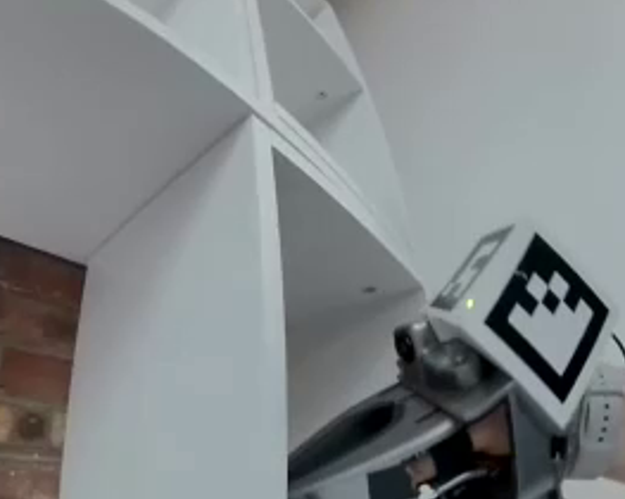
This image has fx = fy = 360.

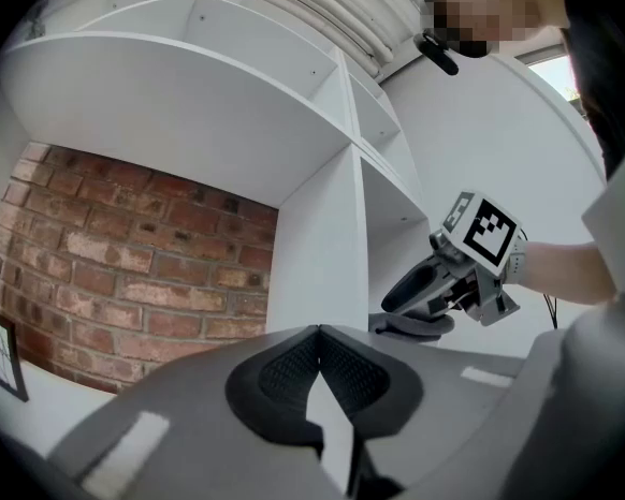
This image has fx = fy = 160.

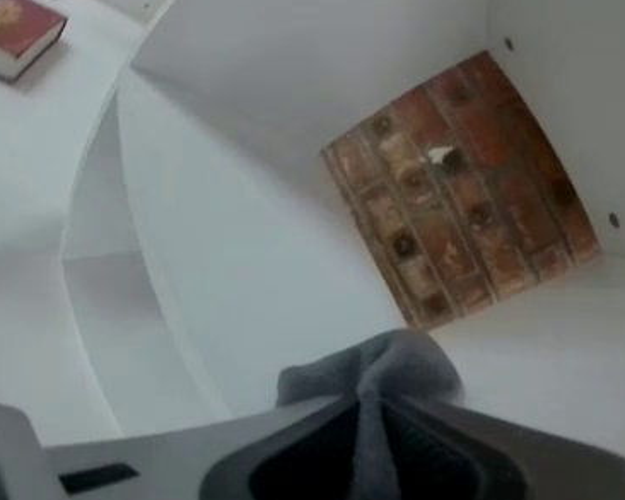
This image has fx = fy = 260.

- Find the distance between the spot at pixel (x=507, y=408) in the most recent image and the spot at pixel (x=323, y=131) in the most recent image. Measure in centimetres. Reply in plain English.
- In the real scene, the spot at pixel (x=507, y=408) in the most recent image and the spot at pixel (x=323, y=131) in the most recent image are separated by 29.4 cm, point to point.
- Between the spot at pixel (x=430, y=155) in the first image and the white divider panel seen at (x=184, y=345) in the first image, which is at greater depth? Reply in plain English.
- Comparing how far the spot at pixel (x=430, y=155) in the first image and the white divider panel seen at (x=184, y=345) in the first image are from the camera, the farther is the spot at pixel (x=430, y=155) in the first image.
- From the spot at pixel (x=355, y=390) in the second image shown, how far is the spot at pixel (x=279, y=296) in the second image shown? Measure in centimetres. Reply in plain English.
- In the real scene, the spot at pixel (x=355, y=390) in the second image shown and the spot at pixel (x=279, y=296) in the second image shown are separated by 22.1 cm, point to point.
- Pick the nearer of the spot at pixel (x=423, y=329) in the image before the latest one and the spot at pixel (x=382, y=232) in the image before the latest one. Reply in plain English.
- Of the spot at pixel (x=423, y=329) in the image before the latest one and the spot at pixel (x=382, y=232) in the image before the latest one, the shallower in depth is the spot at pixel (x=423, y=329) in the image before the latest one.
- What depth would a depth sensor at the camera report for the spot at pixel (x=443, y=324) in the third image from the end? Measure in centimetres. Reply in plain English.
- The camera's distance to the spot at pixel (x=443, y=324) in the third image from the end comes out to 17.6 cm.
